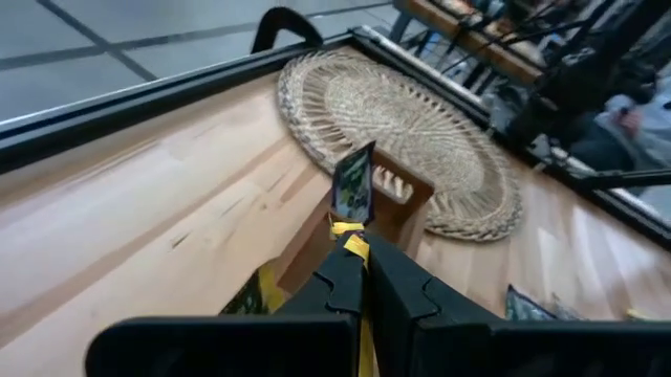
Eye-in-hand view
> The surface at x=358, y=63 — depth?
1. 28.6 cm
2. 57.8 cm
2
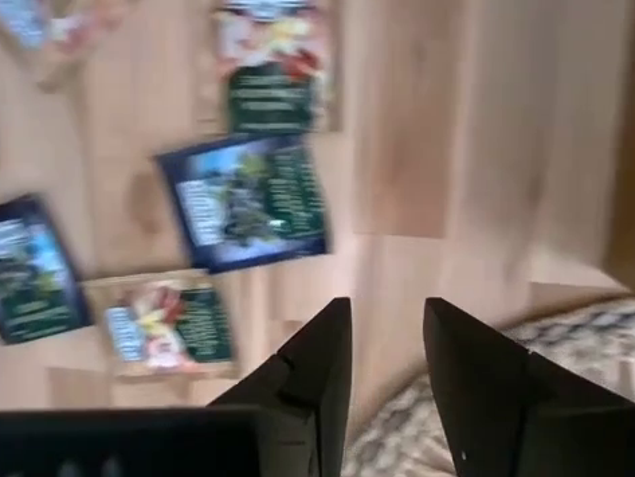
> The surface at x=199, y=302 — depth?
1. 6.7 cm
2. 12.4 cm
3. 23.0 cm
3
